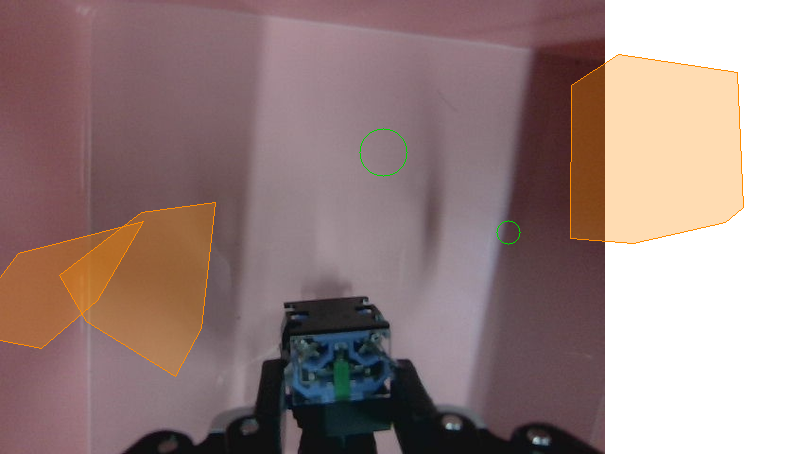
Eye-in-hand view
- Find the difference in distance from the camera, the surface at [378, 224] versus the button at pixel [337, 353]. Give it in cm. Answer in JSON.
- {"answer_cm": 2.5}
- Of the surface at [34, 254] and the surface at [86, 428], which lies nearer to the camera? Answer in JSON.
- {"answer": "surface at [34, 254]"}
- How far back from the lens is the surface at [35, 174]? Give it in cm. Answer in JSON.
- {"answer_cm": 14.1}
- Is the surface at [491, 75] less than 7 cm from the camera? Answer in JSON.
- {"answer": false}
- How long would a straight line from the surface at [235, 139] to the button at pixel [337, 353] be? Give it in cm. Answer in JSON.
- {"answer_cm": 8.2}
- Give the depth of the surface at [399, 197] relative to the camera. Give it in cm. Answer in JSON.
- {"answer_cm": 16.5}
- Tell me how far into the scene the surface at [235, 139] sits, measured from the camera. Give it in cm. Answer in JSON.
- {"answer_cm": 15.9}
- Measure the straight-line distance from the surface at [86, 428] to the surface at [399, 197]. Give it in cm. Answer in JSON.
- {"answer_cm": 15.7}
